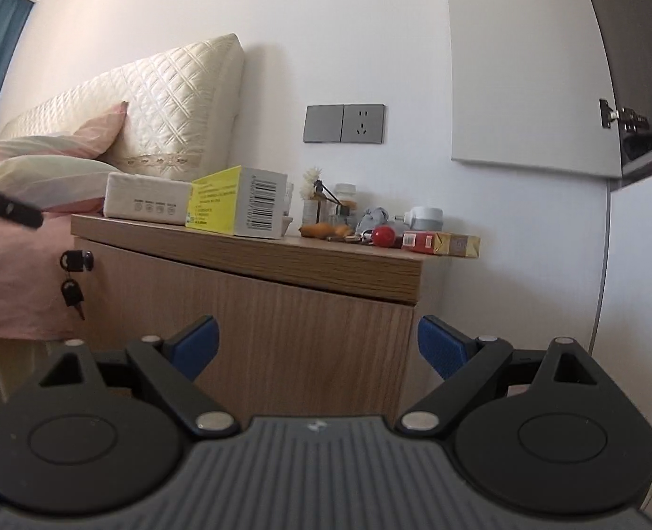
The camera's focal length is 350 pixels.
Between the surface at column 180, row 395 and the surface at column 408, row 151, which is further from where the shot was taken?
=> surface at column 408, row 151
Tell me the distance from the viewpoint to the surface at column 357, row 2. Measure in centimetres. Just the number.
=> 64.7
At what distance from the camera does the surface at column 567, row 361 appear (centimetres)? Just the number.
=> 7.7
